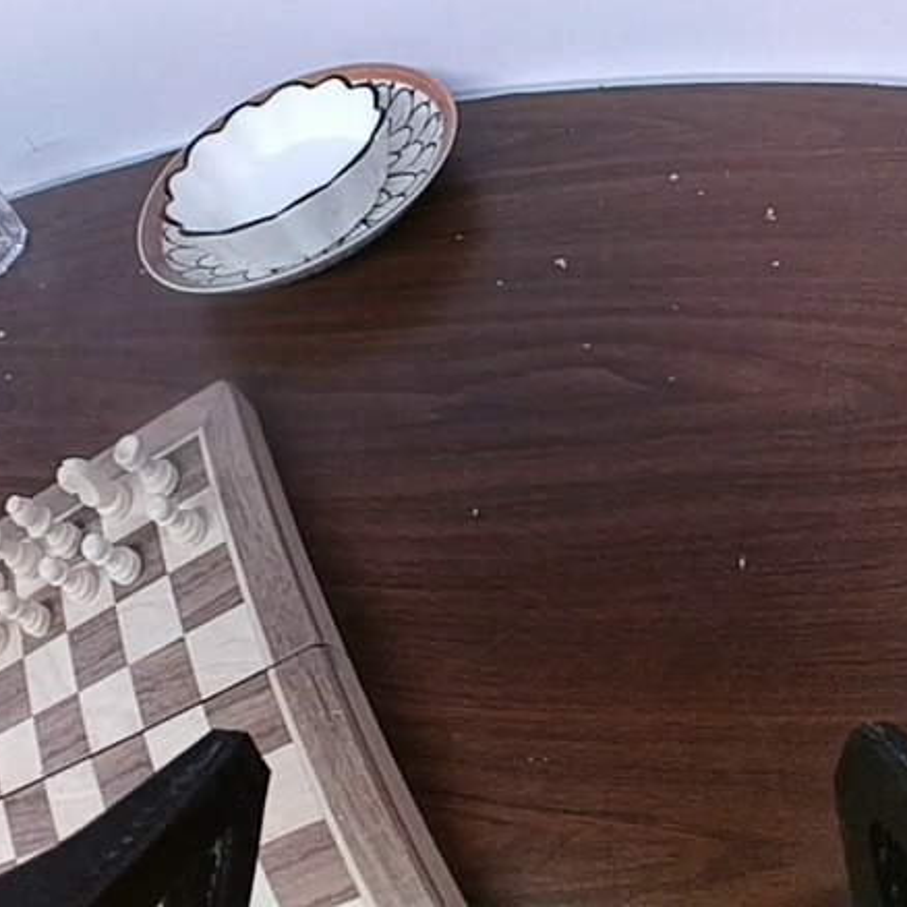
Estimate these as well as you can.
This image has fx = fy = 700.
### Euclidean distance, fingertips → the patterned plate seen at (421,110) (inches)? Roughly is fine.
15 in in a straight line.

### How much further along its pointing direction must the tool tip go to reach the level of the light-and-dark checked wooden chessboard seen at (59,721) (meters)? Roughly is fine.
0.09 m forward.

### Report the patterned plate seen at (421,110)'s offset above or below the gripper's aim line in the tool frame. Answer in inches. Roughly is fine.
Shift 4 in up.

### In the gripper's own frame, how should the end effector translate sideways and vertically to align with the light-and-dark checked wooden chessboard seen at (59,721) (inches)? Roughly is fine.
You'd move 8 in left and 5 in down.

